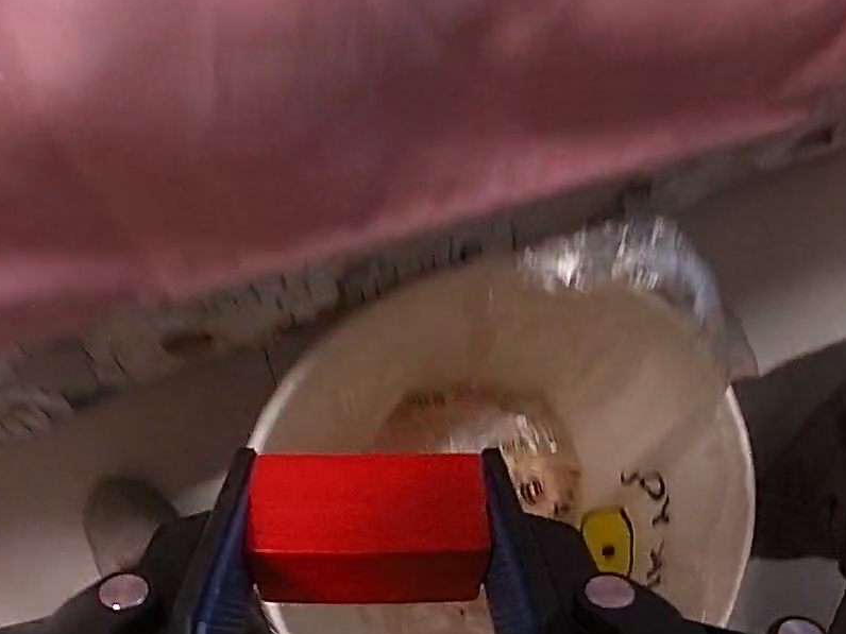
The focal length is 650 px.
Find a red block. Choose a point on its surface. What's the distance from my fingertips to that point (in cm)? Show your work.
Where the fingertips would meet: pixel (373, 479), depth ≈ 13.1 cm
Red block: pixel (345, 531), depth ≈ 9.9 cm
Ahead = object depth − fingertip depth = 9.9 − 13.1 = -3.2 cm
Right of the fingertips ≈ -0.4 cm
Down from the fingertips ≈ 0.0 cm
Straight-line distance = √(ahead² + right² + down²) = √((-3.2)² + (-0.4)² + 0.0²) = 3.2 cm
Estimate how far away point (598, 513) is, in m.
0.432
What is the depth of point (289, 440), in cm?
31.7
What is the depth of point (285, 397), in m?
0.296
